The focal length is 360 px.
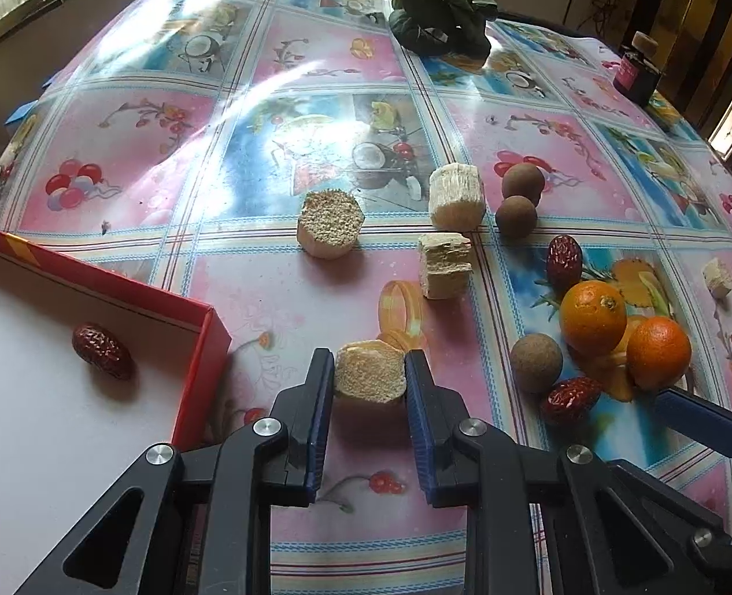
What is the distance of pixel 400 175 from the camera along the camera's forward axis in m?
0.188

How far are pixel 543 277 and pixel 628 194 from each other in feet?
0.422

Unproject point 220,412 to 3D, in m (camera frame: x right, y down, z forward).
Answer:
(-0.056, 0.045, 0.124)

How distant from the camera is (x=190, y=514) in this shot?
6.5 cm

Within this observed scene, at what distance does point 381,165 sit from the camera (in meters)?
0.192

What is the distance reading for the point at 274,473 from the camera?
7.1cm

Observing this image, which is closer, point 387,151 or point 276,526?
point 276,526

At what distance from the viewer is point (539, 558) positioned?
97 mm

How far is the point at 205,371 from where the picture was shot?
10.9 centimetres

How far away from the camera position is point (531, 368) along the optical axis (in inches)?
4.80

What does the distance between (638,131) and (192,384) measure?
1.388 ft

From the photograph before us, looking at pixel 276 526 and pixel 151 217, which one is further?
pixel 151 217

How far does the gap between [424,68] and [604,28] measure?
136.2 centimetres

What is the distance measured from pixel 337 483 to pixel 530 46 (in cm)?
50.2

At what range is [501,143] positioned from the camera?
212 mm

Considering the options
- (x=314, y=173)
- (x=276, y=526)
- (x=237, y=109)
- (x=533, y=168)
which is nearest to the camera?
(x=276, y=526)

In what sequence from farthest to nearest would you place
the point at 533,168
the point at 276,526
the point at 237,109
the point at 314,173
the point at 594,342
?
the point at 237,109 > the point at 314,173 > the point at 533,168 > the point at 594,342 > the point at 276,526

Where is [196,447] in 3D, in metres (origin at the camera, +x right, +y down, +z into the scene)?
(-0.061, 0.055, 0.110)

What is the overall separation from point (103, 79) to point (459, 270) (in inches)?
11.75

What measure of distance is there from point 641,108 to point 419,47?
0.296 meters

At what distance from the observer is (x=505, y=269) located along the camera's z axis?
162 mm

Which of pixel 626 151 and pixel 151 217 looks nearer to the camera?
pixel 151 217

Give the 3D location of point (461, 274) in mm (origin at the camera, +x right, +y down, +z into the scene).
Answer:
(37, -9, 134)
